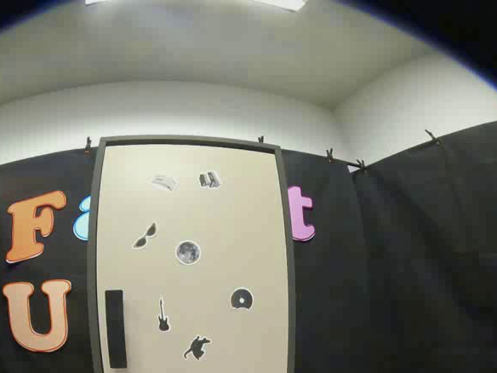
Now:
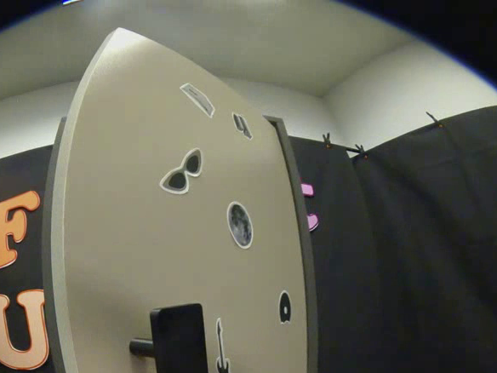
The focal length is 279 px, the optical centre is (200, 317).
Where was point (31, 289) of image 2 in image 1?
[55, 279]
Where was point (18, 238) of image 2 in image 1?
[45, 233]
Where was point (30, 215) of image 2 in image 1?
[56, 213]
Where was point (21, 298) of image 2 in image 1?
[45, 287]
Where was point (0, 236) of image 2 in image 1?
[28, 230]
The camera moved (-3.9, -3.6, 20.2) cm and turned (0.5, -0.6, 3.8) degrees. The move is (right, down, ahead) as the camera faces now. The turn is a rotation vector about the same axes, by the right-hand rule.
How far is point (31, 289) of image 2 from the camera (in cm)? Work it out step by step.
Match in image 1: (55, 279)
Lens distortion: too large to triangulate
Depth ≈ 73.5 cm
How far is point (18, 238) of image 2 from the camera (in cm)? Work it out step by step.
Match in image 1: (45, 233)
Lens distortion: too large to triangulate
Depth ≈ 71.9 cm
